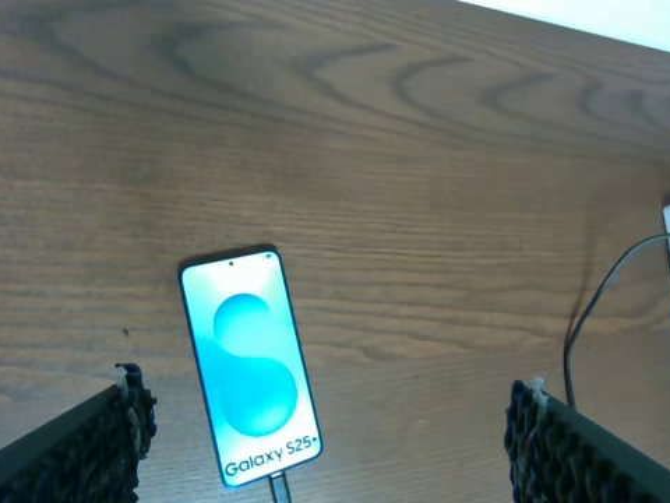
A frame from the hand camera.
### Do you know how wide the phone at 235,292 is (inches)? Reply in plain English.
The phone at 235,292 is roughly 2.8 in across.

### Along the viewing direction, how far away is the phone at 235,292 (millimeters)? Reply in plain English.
The depth of the phone at 235,292 is 325 mm.

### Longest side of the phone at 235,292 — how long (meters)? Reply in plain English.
The true length of the phone at 235,292, not its pixel size, is 0.160 m.

